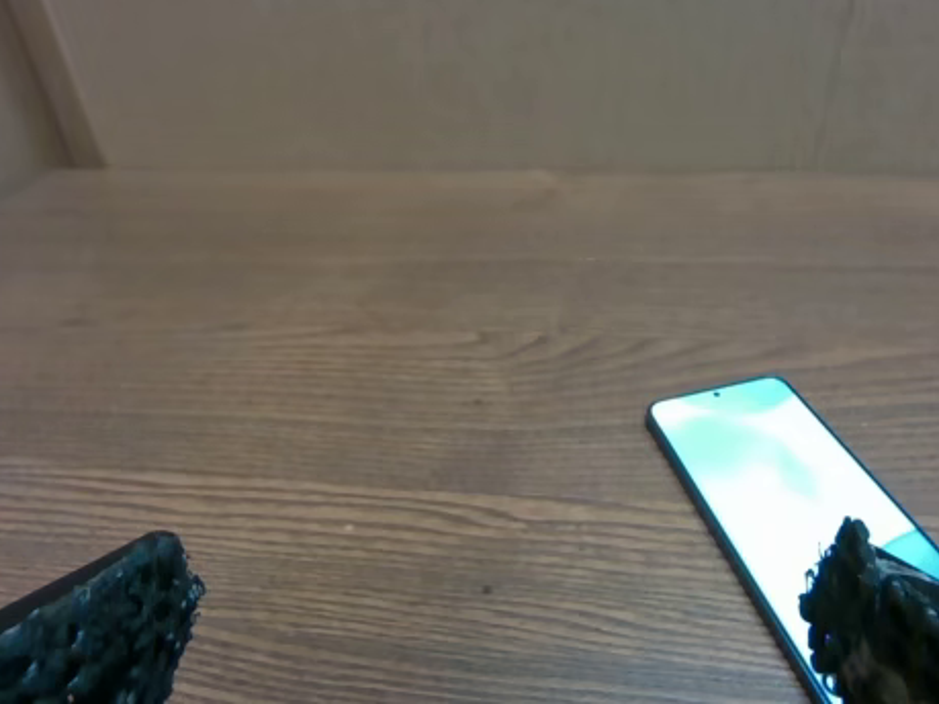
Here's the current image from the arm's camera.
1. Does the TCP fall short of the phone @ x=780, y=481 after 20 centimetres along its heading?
No
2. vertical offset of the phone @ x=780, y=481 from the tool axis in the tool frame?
Down by 10.7 centimetres
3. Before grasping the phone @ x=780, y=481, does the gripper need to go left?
No
